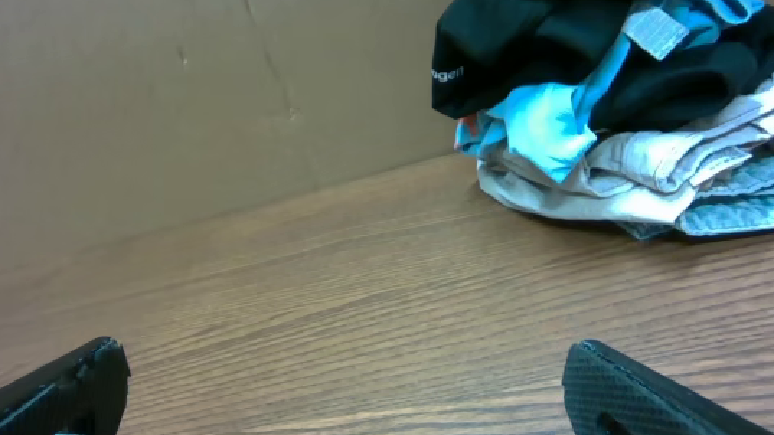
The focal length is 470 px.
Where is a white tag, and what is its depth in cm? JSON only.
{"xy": [657, 33], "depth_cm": 34.8}
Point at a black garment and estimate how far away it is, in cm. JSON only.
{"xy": [526, 30], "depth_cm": 35.4}
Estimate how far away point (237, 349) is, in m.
0.403
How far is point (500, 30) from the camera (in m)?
0.362
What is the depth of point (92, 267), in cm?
66.1
